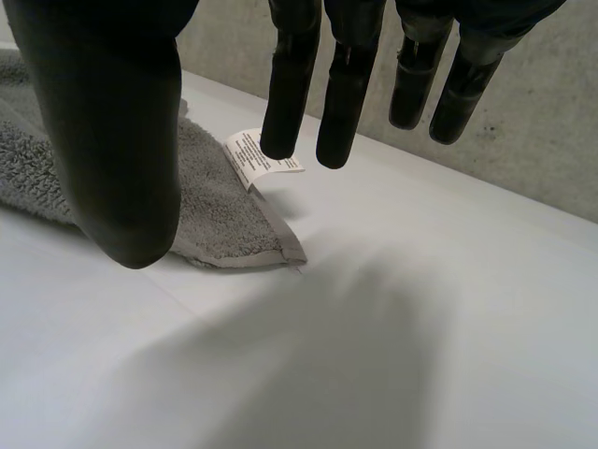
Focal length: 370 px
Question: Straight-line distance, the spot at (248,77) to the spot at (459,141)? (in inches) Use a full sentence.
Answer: The spot at (248,77) and the spot at (459,141) sit about 17.3 in from each other.

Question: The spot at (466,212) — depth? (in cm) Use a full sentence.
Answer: In camera coordinates, the spot at (466,212) has a depth of 41.7 cm.

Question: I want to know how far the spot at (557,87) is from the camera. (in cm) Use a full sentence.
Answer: The distance from the camera to the spot at (557,87) is 50.1 cm.

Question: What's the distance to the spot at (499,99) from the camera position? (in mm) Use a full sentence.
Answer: In this image, the depth of the spot at (499,99) is roughly 540 mm.

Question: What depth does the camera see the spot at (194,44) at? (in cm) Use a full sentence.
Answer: The distance between the lens and the spot at (194,44) is 82.2 cm.

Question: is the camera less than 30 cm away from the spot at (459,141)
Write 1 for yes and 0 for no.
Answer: 0

